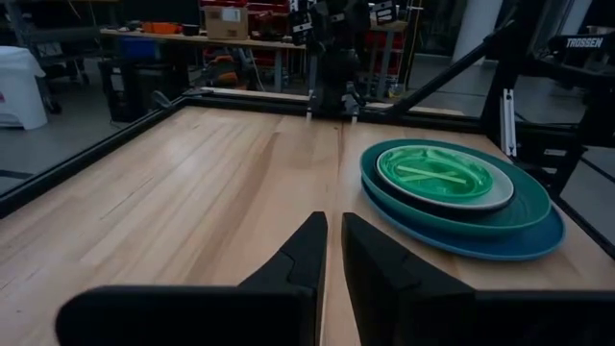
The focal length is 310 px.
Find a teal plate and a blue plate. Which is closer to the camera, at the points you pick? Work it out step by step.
Teal plate: pixel (528, 204), depth ≈ 41.5 cm
Blue plate: pixel (538, 239), depth ≈ 37.4 cm
Comparison: 37.4 < 41.5
Answer: blue plate
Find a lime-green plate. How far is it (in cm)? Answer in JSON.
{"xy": [433, 173], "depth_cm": 46.7}
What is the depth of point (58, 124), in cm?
224.6
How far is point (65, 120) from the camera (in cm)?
230.6
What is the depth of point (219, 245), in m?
0.36
